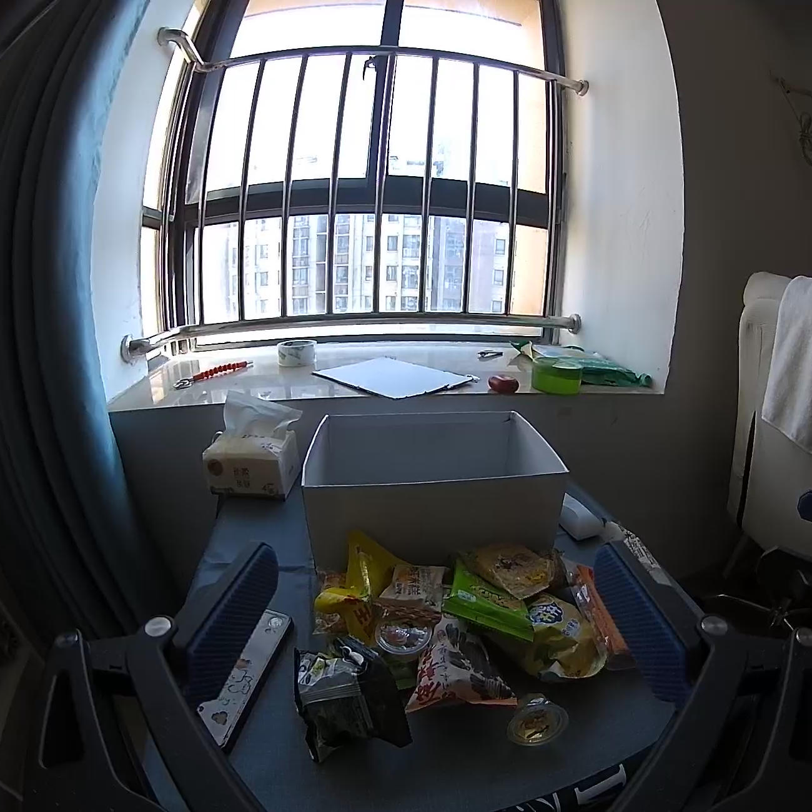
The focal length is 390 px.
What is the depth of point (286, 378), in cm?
73.5
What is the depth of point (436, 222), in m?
0.967
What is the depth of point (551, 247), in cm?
108.5
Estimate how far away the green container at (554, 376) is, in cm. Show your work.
Physical span ≈ 9.9 cm
Opposite edges: (531, 374), (582, 378)
Span in the image = √((582 − 531)² + (378 − 374)²) = 51 px
Depth = focal length × physical span / span in the image = 390 × 9.9 / 51 = 75.7 cm
